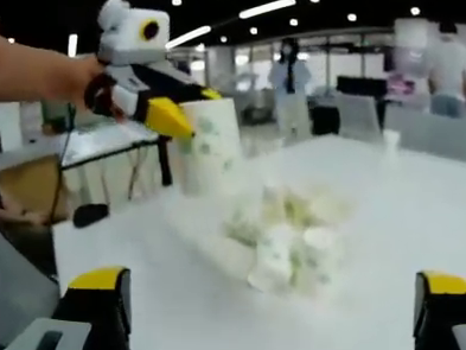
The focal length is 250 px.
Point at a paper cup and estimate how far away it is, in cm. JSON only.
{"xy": [208, 159], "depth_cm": 20.9}
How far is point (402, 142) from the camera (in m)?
1.027
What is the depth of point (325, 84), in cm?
525.2
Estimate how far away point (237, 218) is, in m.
0.419
